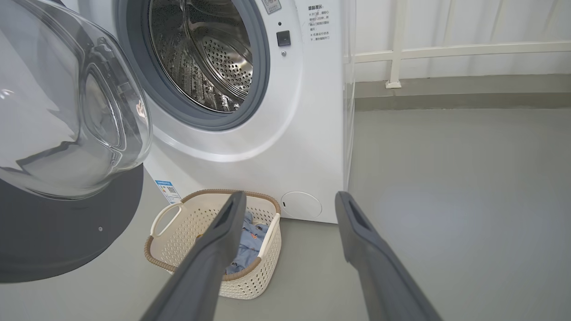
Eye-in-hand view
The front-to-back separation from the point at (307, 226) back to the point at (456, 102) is 14 inches.
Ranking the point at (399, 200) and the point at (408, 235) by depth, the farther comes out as the point at (399, 200).
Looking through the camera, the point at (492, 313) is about 15 inches away.
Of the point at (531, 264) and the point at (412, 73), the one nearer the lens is the point at (531, 264).
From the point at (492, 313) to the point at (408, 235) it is 8 inches.
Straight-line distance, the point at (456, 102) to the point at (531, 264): 29 inches.
